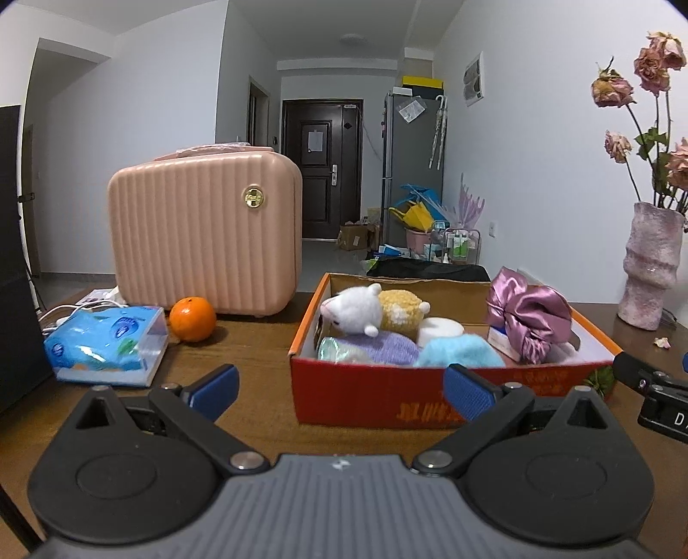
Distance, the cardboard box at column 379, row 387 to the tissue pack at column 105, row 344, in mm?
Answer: I'd say 281 mm.
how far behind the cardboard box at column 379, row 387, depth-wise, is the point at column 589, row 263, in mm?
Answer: Just about 642 mm.
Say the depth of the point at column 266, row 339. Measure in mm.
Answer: It's 410 mm away.
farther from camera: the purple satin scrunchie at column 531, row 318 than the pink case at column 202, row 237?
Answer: no
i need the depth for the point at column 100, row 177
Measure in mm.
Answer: 2391 mm from the camera.
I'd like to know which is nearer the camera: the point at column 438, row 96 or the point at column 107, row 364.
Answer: The point at column 107, row 364 sits closer.
